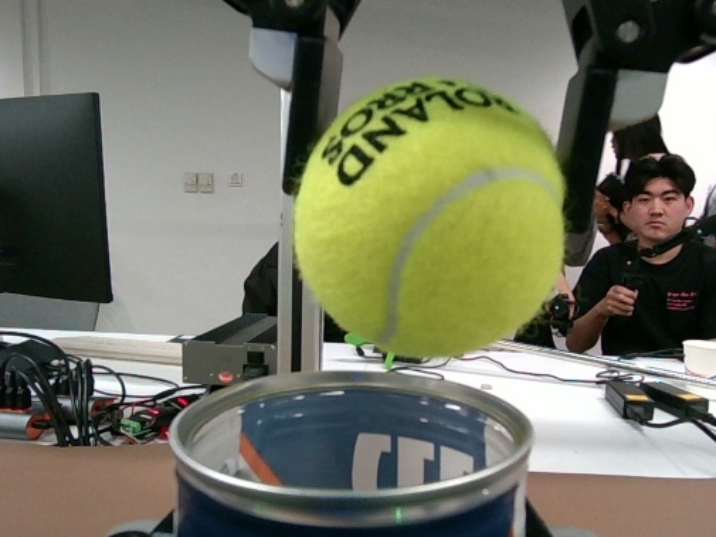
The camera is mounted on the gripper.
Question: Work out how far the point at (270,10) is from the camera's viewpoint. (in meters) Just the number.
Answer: 0.14

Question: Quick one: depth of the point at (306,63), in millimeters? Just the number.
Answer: 146

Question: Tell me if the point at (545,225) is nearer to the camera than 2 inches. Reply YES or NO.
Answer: NO

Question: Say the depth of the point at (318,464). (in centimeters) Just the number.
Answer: 14

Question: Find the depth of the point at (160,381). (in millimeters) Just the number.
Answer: 926

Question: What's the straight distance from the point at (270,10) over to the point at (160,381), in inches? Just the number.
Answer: 34

